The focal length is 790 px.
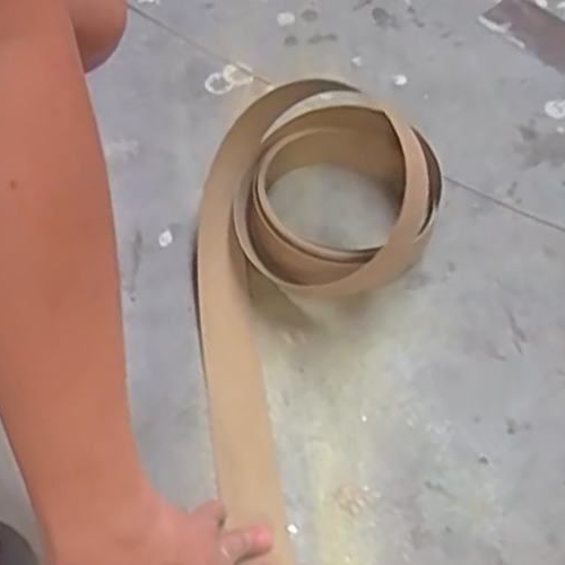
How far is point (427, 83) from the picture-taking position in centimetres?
82.4

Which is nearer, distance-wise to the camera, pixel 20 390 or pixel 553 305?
pixel 20 390

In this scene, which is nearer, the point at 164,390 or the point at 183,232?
the point at 164,390

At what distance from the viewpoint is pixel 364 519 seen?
1.837ft

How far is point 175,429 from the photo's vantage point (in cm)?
58.4

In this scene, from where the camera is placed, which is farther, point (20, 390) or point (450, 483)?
point (450, 483)

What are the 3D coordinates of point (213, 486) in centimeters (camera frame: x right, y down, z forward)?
(-4.9, 14.3, 55.9)

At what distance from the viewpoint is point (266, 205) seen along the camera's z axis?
2.146ft

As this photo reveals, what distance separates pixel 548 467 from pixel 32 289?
0.422m

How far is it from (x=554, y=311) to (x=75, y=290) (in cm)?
46.1

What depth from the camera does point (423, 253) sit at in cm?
68.3

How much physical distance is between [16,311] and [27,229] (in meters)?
0.038

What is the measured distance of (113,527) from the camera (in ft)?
1.309

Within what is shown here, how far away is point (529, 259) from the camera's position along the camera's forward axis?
2.308ft

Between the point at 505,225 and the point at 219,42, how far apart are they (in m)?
0.345

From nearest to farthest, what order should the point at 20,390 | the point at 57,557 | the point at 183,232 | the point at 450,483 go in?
the point at 20,390, the point at 57,557, the point at 450,483, the point at 183,232

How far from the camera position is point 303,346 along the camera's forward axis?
2.074ft

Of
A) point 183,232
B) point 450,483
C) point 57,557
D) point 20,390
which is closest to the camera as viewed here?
point 20,390

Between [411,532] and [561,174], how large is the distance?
15.29 inches

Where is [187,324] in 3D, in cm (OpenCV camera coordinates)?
(-7.7, 3.4, 63.3)

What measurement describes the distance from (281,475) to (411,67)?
1.564 ft

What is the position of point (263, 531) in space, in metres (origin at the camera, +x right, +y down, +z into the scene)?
(-0.013, 0.169, 0.545)

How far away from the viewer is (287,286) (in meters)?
0.649
